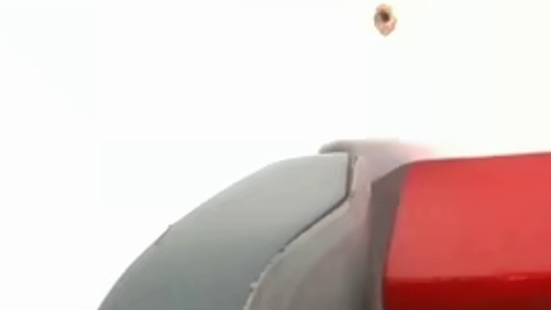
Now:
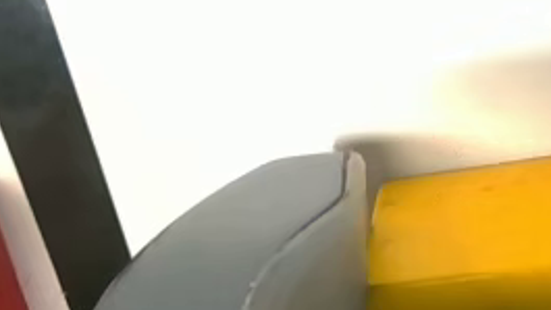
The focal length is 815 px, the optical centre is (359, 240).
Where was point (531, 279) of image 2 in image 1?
moved
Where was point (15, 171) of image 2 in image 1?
out of view
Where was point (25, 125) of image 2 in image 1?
out of view
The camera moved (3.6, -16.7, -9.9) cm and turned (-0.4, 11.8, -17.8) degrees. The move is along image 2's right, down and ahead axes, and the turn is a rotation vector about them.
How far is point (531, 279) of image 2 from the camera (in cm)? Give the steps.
Same point in image 1: it moved, so can't triangulate
Estimated depth ≈ 11.4 cm
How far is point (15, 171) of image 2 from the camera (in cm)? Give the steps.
Same point in image 1: out of view, so can't triangulate
Estimated depth ≈ 16.1 cm
